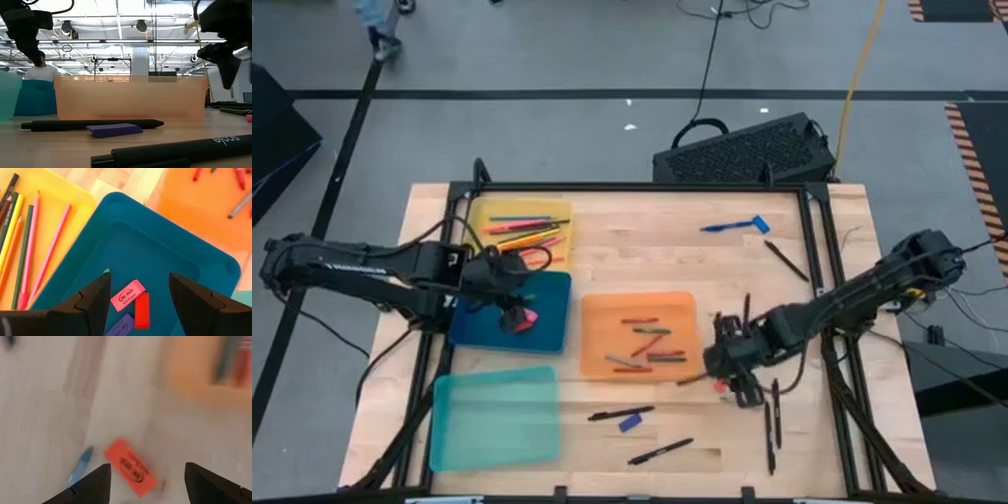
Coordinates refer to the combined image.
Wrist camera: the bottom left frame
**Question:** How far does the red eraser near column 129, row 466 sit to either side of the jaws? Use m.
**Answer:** left by 0.010 meters

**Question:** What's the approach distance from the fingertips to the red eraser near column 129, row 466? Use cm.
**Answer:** approx. 4.7 centimeters

